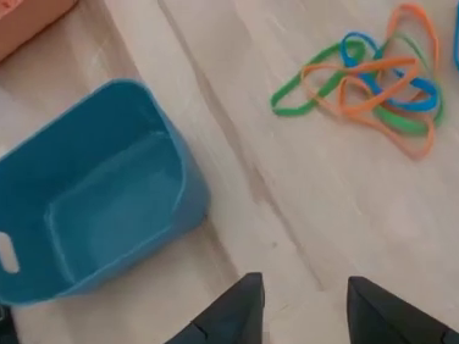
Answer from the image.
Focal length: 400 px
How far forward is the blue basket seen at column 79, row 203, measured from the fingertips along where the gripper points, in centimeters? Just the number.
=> 20.4
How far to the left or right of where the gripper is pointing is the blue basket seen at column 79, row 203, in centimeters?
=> left by 16.4
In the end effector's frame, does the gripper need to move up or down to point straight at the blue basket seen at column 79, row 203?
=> down
